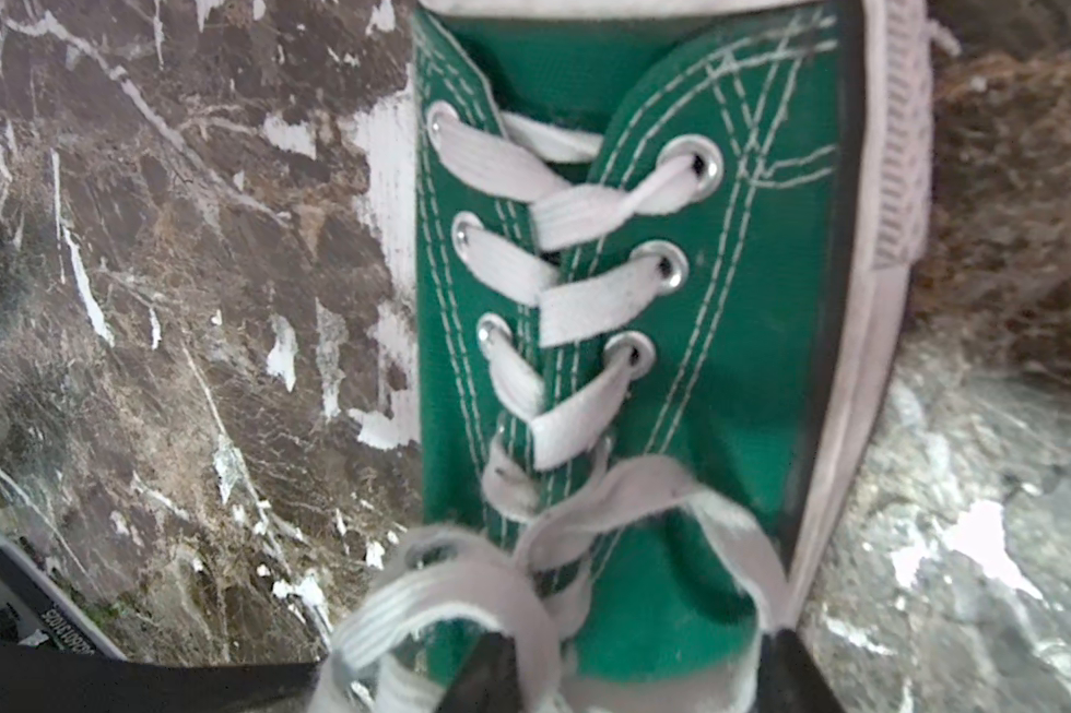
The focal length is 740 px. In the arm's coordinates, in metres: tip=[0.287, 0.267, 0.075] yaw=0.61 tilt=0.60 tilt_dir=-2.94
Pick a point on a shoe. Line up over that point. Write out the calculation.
Shoe: at (671, 40)
Where the gripper would land: (732, 540)
Gap right in the image ≈ -0.009 m
Gap up in the image ≈ 0.075 m
Image right, in the arm's axes = (cos(yaw), sin(yaw)) = (cos(0.61), sin(0.61)) = (0.820, 0.573)
Image up, in the arm's axes = (-sin(yaw), cos(yaw)) = (-0.573, 0.820)
Move = gap right × image right + gap up × image up = -0.009 × (0.820, 0.573) + 0.075 × (-0.573, 0.820) = (-0.050, 0.056) m
Goal = tip + move = (0.287, 0.267) + (-0.050, 0.056) = (0.237, 0.323) m
Length of the move = √((-0.050)² + 0.056²) = 0.075 m
Already lined up (within 0.02 m)? 0.075 ≥ 0.02, so no
